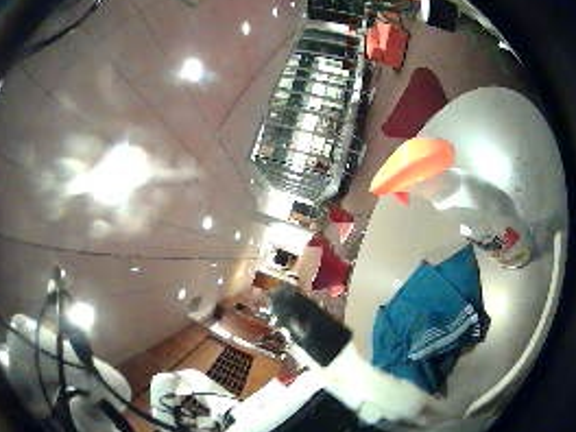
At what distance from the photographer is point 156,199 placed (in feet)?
6.617

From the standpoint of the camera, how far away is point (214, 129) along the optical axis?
289.6 cm

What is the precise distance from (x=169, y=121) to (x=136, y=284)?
2583mm

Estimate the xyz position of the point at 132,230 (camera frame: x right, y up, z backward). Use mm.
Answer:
(-2114, -176, -1687)

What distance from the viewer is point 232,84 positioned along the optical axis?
2.861 metres

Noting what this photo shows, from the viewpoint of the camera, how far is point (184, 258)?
2974 mm

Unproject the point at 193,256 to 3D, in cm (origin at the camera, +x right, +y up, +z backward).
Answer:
(-207.0, -88.8, -325.6)

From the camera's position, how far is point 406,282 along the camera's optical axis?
384 mm

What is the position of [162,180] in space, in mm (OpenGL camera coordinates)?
(-1850, 564, -2056)

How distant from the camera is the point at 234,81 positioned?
2891 millimetres

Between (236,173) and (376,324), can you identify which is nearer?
(376,324)

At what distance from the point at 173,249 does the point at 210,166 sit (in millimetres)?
1799

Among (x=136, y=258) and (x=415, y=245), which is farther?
(x=136, y=258)

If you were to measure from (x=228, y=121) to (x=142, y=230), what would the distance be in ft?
9.042

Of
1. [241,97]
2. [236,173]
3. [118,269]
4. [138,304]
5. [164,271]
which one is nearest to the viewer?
[118,269]

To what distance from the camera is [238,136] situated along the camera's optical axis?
12.475 feet

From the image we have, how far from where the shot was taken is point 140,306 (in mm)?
1941

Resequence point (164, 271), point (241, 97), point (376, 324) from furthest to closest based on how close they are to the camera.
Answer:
point (241, 97)
point (164, 271)
point (376, 324)

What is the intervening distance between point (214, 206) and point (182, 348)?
351.1cm

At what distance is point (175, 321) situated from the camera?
116.70 inches

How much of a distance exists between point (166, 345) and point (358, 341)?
4.358 meters

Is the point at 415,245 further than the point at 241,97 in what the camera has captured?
No

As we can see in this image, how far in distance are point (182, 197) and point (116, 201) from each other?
1210 mm
